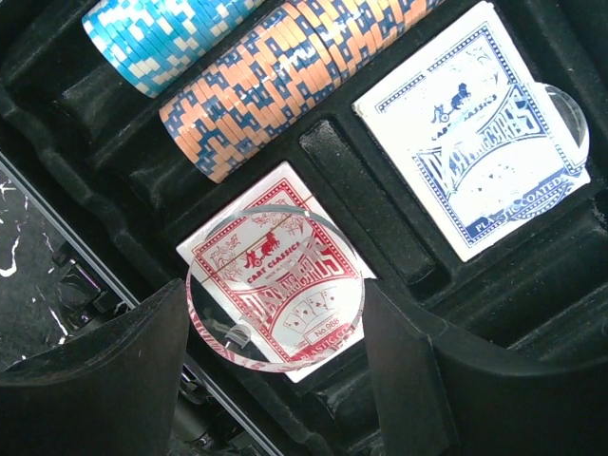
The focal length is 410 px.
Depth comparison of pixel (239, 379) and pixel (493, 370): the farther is pixel (239, 379).
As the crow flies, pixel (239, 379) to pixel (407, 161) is 125mm.
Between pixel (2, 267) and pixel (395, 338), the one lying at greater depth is pixel (2, 267).
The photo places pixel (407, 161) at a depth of 182mm.
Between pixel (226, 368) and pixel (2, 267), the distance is 141mm.
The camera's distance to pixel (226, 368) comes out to 189mm.
